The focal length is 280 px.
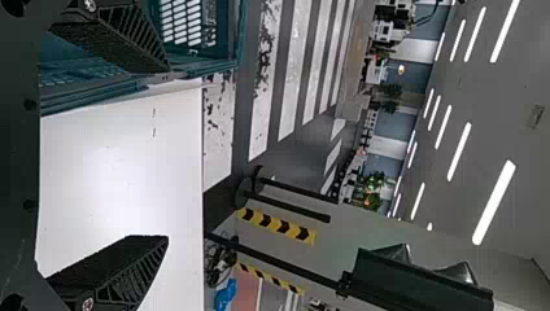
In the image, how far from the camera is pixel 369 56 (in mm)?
8129

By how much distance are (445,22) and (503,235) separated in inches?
458.84

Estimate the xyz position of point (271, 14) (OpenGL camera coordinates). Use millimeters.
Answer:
(-29, 1209, -2425)

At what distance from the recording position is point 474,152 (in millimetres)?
4756

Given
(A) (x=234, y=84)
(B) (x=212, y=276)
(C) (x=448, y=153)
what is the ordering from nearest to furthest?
(A) (x=234, y=84), (B) (x=212, y=276), (C) (x=448, y=153)

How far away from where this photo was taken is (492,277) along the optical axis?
7.423ft

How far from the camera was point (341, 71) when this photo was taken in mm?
5997

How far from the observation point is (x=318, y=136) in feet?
17.643

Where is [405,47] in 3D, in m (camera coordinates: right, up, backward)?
(5.782, 4.761, -12.416)

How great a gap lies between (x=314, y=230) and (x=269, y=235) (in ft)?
1.476

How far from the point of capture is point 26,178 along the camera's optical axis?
11.8 cm

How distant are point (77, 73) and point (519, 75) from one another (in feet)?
16.915

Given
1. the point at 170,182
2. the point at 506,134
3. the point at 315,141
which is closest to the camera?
the point at 170,182

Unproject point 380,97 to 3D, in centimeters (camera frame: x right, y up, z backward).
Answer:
(496.3, 265.7, -1319.8)

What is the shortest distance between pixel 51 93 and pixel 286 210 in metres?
2.673

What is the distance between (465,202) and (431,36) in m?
10.086

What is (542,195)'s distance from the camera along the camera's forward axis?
8.718 feet

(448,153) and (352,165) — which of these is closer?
(448,153)

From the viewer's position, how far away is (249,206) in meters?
2.816

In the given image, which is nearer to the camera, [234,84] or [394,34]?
[234,84]

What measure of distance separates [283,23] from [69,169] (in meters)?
2.669

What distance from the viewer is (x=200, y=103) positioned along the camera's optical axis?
606mm
